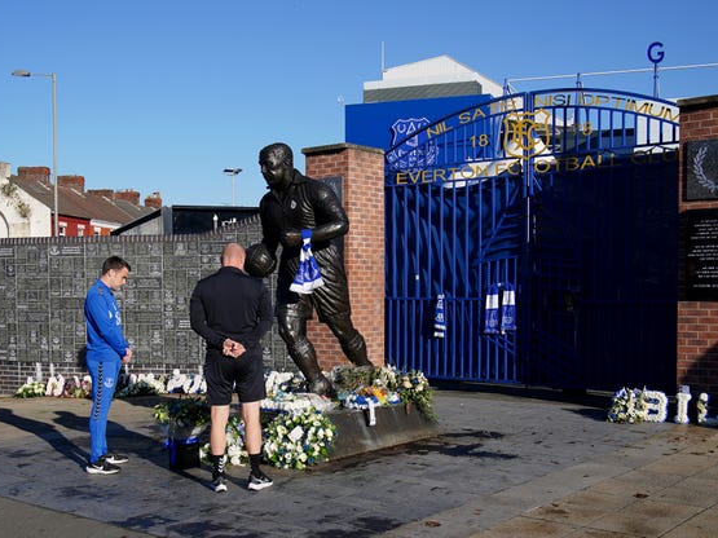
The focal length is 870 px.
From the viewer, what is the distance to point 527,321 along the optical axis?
442 inches

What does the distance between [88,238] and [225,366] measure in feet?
26.1

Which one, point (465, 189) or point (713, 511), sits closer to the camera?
point (713, 511)

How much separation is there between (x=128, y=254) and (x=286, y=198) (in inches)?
237

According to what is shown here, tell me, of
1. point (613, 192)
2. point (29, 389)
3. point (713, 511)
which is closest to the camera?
point (713, 511)

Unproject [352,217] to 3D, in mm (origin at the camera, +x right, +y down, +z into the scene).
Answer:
(-86, -688, 11738)

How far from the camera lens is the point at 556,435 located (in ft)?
27.9

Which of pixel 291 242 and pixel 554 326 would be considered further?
pixel 554 326

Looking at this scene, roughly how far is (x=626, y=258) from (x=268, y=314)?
561 cm

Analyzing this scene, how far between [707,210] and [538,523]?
5.08 meters

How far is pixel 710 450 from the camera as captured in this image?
7770mm

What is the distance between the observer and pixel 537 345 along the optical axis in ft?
36.7

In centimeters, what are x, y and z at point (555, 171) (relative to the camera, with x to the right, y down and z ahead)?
(250, -124, 1101)

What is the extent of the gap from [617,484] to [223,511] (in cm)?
288

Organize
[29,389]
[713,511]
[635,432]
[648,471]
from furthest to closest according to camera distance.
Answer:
[29,389] → [635,432] → [648,471] → [713,511]

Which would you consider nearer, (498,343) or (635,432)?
(635,432)

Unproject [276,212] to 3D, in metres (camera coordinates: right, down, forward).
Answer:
(-0.75, -0.51, 7.89)

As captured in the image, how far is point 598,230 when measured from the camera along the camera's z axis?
10.7 m

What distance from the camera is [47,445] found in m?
8.25

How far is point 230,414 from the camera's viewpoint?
812 cm

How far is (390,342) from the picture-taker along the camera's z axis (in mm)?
12494

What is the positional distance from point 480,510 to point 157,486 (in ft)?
7.94

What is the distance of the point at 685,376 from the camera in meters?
9.28
